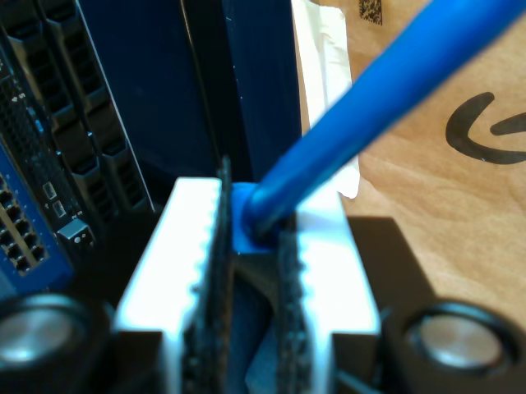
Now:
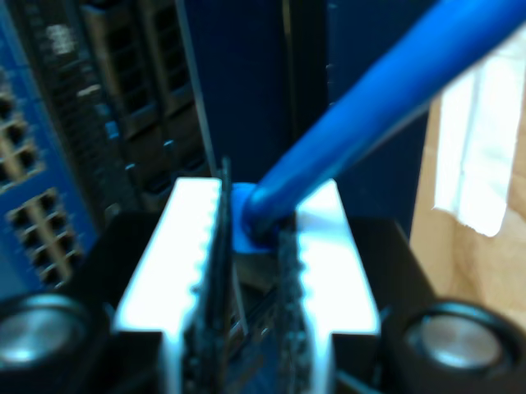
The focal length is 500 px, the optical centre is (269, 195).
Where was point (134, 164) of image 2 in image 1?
[61, 151]
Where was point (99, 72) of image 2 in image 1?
[23, 84]
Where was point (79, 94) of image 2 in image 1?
[12, 101]
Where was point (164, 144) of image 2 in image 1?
[88, 135]
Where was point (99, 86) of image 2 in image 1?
[24, 94]
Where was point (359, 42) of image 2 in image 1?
[252, 46]
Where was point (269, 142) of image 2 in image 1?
[195, 131]
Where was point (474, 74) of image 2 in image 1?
[320, 71]
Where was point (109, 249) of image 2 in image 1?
on the gripper
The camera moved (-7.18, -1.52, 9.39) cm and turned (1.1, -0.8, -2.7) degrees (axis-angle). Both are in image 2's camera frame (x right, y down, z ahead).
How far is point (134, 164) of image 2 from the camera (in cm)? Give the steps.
In image 1: (61, 151)
Lens distortion: small
Without the rotation = (61, 151) rotated by (-1.1, 0.8, 2.7) degrees = (72, 151)
Parallax in x = 72 − 134 = -62 px
Pixels from centre = 72 − 269 = -197 px
Depth = (focal length × move right − pixels from centre × move ahead) / parallax = (500 × (-7.18) − (-197) × 9.39) / (-62) = (-3590 − (-1849.83)) / (-62) = -1740.17 / (-62) = 28.1 cm
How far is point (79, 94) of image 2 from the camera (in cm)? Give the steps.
In image 1: (12, 101)
Lens distortion: small
Without the rotation = (12, 101) rotated by (-1.1, 0.8, 2.7) degrees = (26, 100)
Parallax in x = 26 − 79 = -53 px
Pixels from centre = 26 − 269 = -243 px
Depth = (focal length × move right − pixels from centre × move ahead) / parallax = (500 × (-7.18) − (-243) × 9.39) / (-53) = (-3590 − (-2281.77)) / (-53) = -1308.23 / (-53) = 24.7 cm
